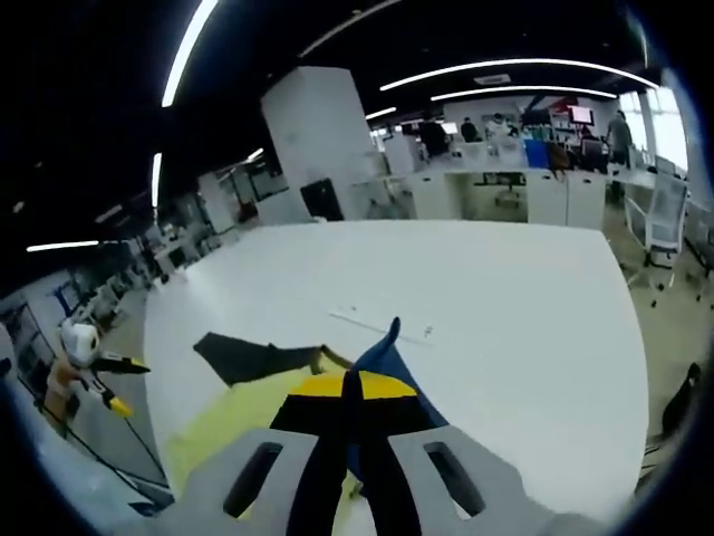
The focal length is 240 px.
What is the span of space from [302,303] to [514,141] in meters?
2.173

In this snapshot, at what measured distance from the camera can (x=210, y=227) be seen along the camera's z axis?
481.7 cm

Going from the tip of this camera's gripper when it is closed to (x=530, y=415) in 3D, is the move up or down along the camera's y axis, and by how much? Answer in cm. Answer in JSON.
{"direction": "down", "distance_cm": 15.2}

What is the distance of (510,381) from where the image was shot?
274 millimetres

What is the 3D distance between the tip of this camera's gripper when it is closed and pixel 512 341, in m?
0.351

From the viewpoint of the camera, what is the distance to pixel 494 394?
268 millimetres

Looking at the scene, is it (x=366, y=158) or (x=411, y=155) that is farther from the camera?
(x=366, y=158)

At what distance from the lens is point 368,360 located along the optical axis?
126 millimetres

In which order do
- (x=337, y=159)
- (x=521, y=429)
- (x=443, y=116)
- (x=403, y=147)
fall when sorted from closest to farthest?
(x=521, y=429), (x=403, y=147), (x=337, y=159), (x=443, y=116)

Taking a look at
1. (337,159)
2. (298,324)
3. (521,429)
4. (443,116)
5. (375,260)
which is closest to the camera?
(521,429)

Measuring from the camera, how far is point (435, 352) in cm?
38.3

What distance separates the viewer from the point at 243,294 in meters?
0.833

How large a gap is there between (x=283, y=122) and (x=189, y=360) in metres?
3.351

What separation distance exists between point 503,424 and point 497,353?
13.5 centimetres

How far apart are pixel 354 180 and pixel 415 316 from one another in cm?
289.2

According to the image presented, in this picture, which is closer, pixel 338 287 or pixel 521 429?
pixel 521 429

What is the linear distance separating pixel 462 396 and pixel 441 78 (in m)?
6.551

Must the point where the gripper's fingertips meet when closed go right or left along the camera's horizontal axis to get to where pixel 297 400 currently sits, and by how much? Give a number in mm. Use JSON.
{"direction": "left", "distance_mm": 32}

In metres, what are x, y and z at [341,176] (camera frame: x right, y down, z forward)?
(-0.146, -1.201, 2.967)

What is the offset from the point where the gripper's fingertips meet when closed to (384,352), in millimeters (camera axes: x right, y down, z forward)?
(7, -6, 4)

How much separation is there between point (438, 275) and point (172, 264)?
5.651 m

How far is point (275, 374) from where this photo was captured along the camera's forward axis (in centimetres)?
43.4

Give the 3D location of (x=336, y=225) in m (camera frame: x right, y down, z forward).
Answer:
(-0.091, -0.236, 1.286)

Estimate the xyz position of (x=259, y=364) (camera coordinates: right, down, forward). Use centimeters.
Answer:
(-21.1, 21.8, 47.2)

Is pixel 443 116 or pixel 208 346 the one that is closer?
pixel 208 346

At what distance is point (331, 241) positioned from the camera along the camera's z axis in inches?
41.83

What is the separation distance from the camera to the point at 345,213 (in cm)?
307.5
